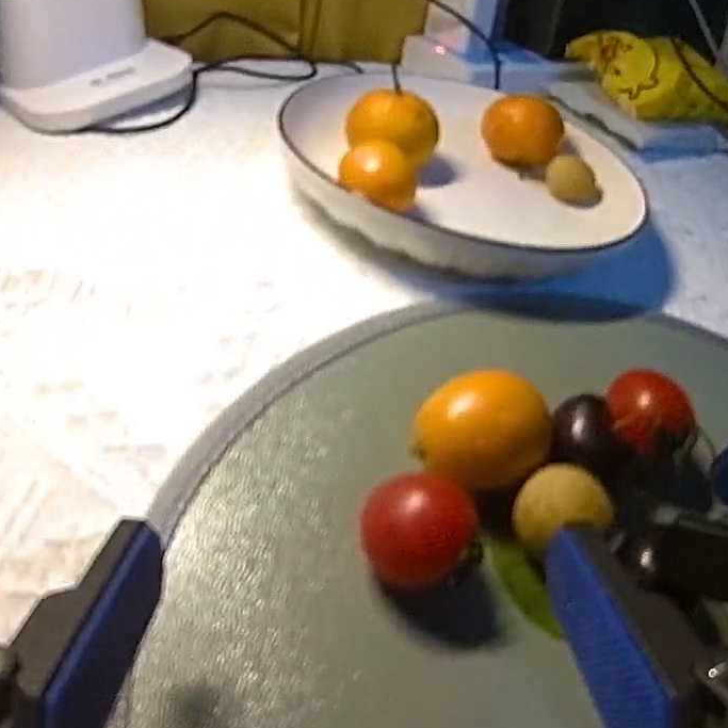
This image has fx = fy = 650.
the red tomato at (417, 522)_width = 2.6 centimeters
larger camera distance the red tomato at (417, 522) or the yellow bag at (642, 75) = the yellow bag
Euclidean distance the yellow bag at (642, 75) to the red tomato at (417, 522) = 38.6 centimeters
